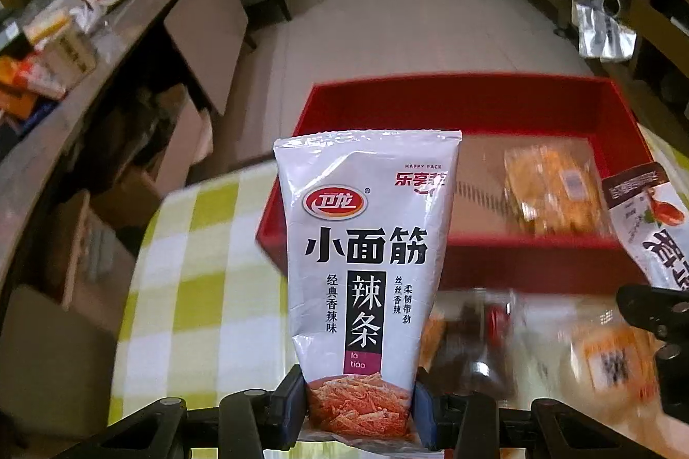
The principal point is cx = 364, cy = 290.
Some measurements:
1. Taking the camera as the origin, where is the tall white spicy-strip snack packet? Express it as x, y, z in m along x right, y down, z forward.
(0.001, -0.006, 0.131)
